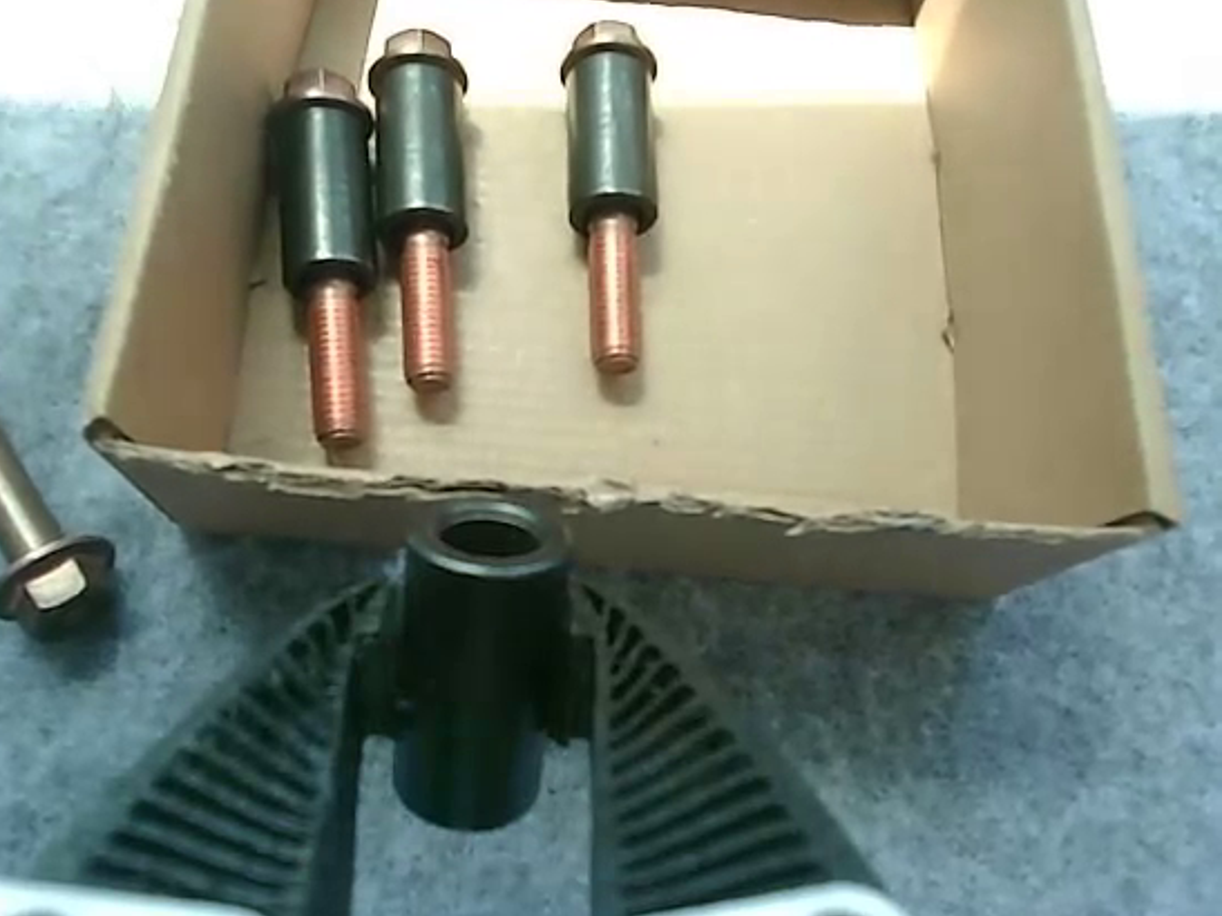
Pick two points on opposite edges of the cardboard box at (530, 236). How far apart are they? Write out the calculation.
Actual size: about 15.3 cm
Edges: (128, 236), (1129, 236)
Size in the image = 1129 - 128 = 1001 px
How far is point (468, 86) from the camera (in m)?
0.211
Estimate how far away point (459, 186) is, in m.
0.197
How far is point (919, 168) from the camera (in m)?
0.224
